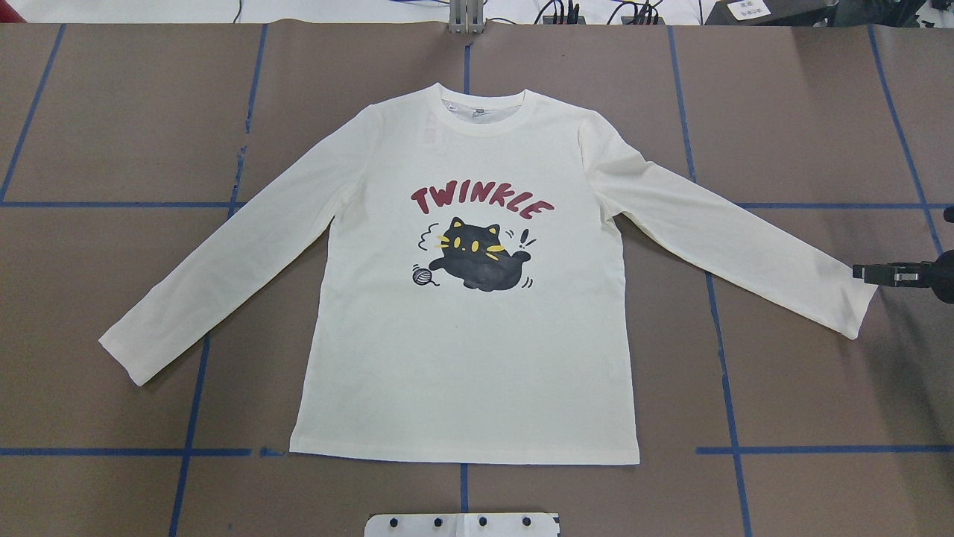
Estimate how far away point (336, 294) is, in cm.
83.0
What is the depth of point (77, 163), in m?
0.918
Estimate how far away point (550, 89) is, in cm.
98.6
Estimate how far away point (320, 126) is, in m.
0.950
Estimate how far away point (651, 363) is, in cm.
80.5
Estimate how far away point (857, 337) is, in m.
0.820
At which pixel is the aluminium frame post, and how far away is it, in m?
(466, 16), 0.989 m
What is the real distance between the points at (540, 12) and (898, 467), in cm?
106.0
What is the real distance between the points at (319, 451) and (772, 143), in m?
0.929
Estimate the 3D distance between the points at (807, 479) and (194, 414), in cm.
89.9
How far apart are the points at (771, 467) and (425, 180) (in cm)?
70.0
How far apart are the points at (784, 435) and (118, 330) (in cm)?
102.3
